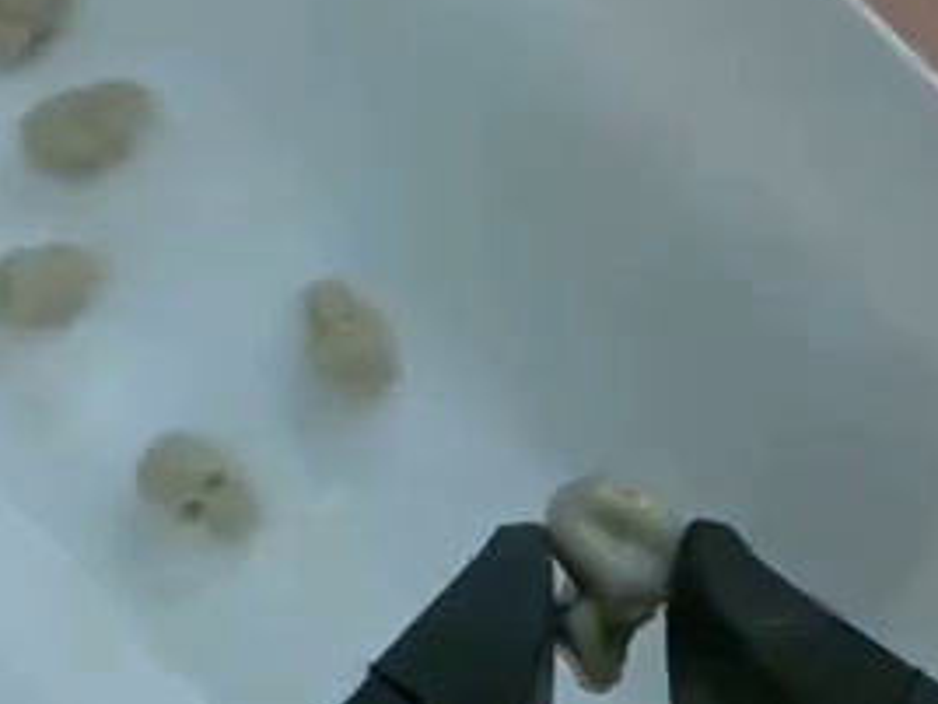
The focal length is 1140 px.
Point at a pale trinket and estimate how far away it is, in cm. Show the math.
Position in the image: (610, 534)
Opposite edges: (580, 676), (622, 484)
Size in the image = √((622 − 580)² + (676 − 484)²) = 197 px
Real size ≈ 1.8 cm
Distance from the camera = focal length × real size / size in the image = 1140 × 1.8 / 197 = 10.4 cm
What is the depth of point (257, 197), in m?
0.18
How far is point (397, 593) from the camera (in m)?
0.18
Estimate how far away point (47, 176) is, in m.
0.18
